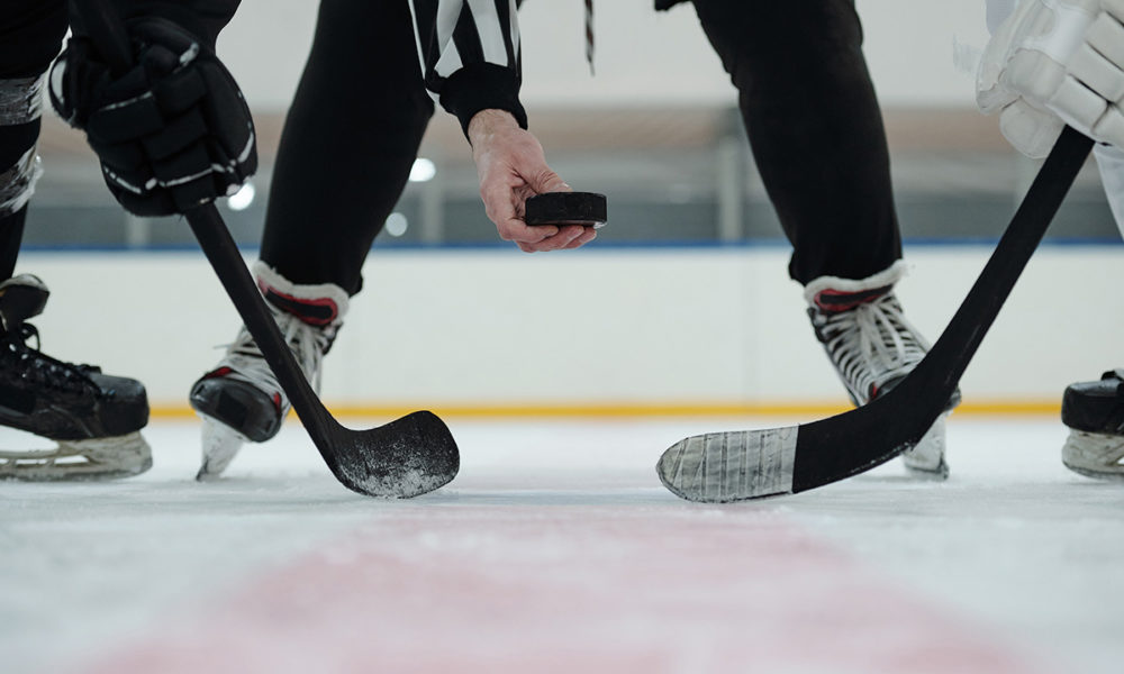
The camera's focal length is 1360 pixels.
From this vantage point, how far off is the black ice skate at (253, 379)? 1492 mm
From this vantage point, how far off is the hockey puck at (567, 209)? 1253 mm
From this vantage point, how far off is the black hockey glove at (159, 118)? 1192 mm
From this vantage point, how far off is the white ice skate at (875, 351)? 1550 mm
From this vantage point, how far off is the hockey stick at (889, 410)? 1202 mm
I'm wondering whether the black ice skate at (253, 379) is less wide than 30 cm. yes
